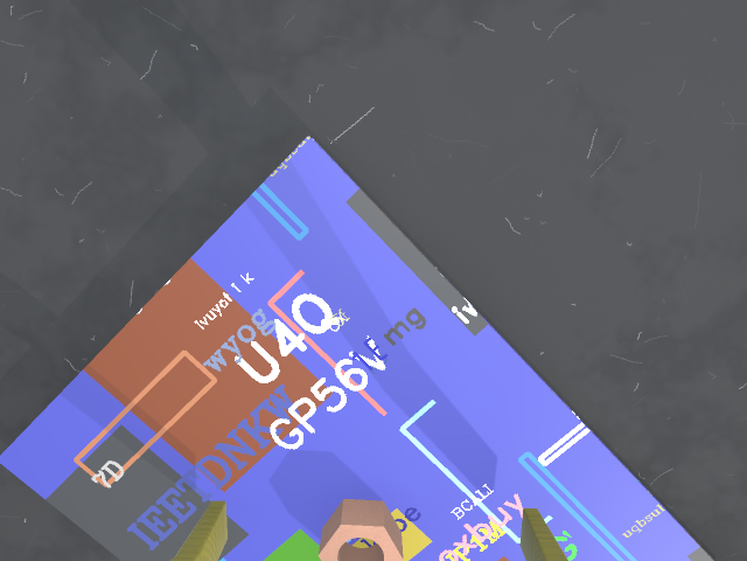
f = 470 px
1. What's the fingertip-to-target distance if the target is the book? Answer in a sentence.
It measures 4 cm.
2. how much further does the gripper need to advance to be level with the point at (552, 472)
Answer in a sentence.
I'd say 1 cm.
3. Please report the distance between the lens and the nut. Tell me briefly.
Close to 16 cm.
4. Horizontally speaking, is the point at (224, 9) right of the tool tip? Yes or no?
no
